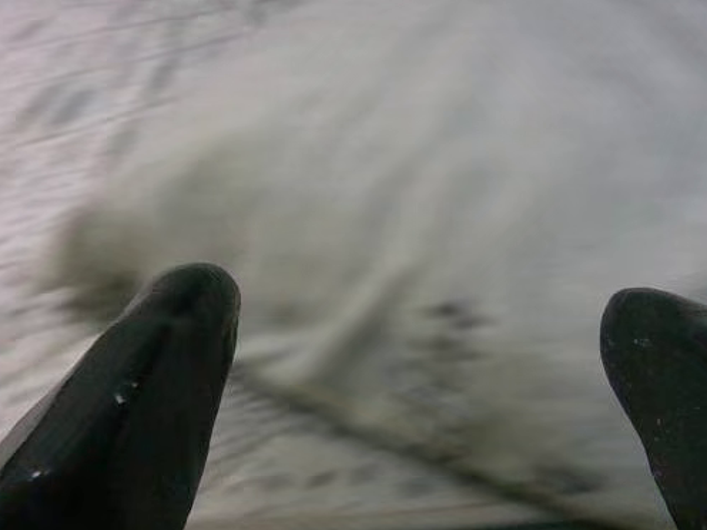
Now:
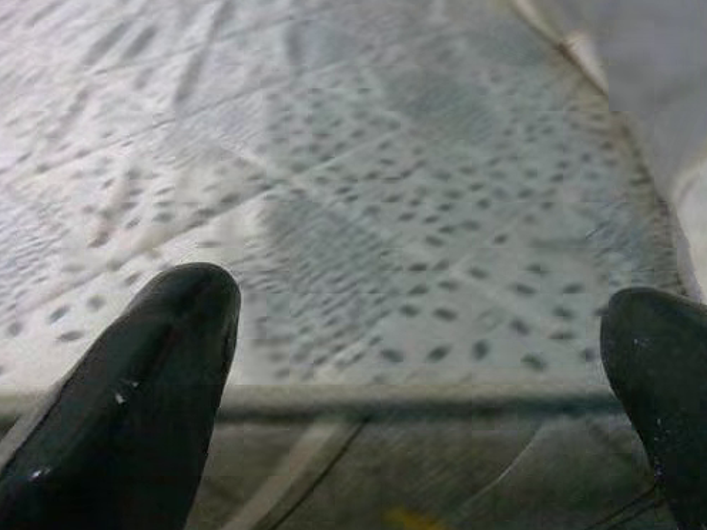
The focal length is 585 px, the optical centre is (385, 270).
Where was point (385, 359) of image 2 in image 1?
[262, 488]
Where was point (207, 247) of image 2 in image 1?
hidden
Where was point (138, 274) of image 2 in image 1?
[31, 388]
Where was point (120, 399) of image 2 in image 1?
on the gripper
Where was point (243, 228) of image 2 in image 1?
hidden
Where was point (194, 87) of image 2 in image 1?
[120, 164]
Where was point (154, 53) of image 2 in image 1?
[86, 121]
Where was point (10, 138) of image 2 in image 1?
out of view
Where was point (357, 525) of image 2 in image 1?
out of view
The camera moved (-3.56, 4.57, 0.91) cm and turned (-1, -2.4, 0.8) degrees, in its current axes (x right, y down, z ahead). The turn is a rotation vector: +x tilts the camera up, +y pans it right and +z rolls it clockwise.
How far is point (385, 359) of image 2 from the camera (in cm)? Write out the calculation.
Match in image 1: (262, 488)
Lens distortion: small
Corrected for the turn = (262, 488) rotated by (1, 2.4, -0.8) degrees = (291, 476)
Disparity in y = 476 - 359 = 117 px
Pixels from centre = 476 - 270 = 206 px
Depth = (focal length * move down - pixels from centre * move ahead) / disparity = (585 * 4.57 - 206 * 0.91) / 117 = (2673.45 - 187.46) / 117 = 2485.99 / 117 = 21.2 cm
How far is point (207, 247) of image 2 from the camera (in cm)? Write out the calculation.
Match in image 1: hidden, so can't triangulate
Depth ≈ 25.7 cm
